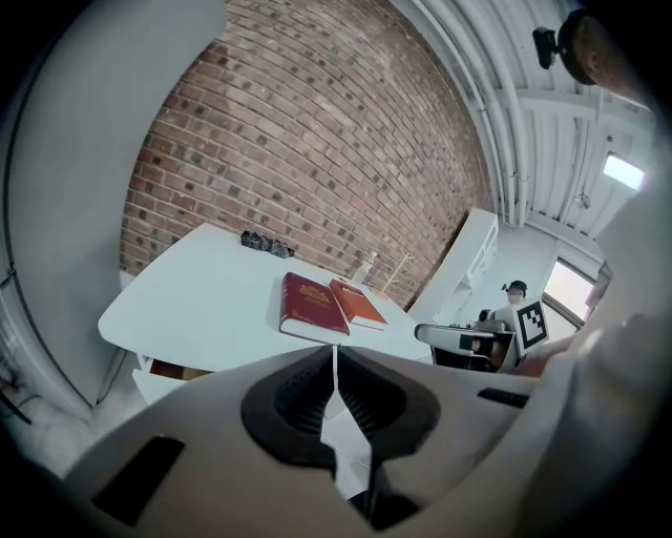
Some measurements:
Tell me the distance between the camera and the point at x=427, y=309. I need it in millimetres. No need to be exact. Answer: 1372 millimeters
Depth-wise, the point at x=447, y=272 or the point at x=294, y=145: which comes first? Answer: The point at x=294, y=145
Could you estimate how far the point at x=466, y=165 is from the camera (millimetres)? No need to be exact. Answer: 1039 millimeters
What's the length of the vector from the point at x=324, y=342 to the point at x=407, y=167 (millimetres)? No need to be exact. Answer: 1047 millimeters
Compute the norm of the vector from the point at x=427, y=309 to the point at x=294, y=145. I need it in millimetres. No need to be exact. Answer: 1619 millimeters
